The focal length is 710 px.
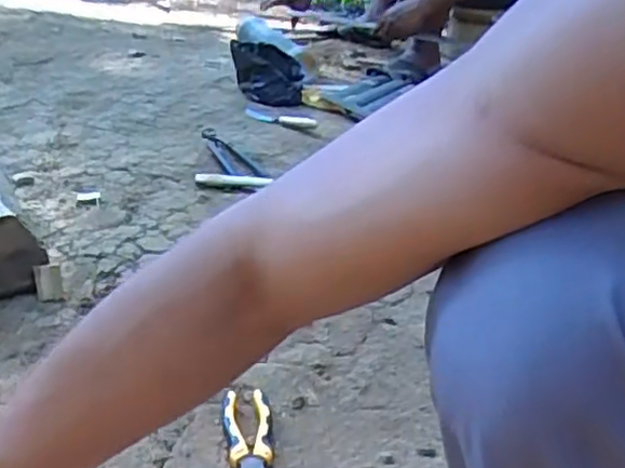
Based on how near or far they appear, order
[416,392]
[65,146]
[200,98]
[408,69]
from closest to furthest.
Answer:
[416,392] < [65,146] < [200,98] < [408,69]

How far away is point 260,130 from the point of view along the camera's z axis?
154.2cm

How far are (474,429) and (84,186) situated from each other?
1.10 meters

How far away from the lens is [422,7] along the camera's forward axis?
186.1 centimetres

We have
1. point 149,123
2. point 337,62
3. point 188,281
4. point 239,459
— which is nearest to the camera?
point 188,281

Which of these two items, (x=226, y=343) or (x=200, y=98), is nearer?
(x=226, y=343)

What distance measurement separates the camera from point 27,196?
3.912 feet

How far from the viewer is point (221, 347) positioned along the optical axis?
14.37 inches

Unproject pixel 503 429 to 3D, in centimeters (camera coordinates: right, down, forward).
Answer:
(6.2, 6.3, 24.0)

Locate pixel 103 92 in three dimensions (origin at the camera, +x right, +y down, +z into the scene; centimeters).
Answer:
(-52.3, -35.3, 173.7)

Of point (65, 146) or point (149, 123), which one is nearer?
point (65, 146)

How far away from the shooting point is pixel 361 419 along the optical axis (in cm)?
79.8

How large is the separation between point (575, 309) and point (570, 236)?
0.02 meters

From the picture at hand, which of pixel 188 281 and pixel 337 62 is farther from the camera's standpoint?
pixel 337 62

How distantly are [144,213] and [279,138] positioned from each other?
1.475ft

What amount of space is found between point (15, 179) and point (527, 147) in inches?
46.99

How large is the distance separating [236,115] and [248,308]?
4.294 feet

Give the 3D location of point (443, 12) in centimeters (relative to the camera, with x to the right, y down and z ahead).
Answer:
(35.2, -59.9, 193.1)

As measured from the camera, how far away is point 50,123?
1.51 meters

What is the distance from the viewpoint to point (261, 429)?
0.74 m

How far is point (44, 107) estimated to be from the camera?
1.59m

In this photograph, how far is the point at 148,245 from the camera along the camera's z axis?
103.8 cm

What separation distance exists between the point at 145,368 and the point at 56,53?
1.89 meters
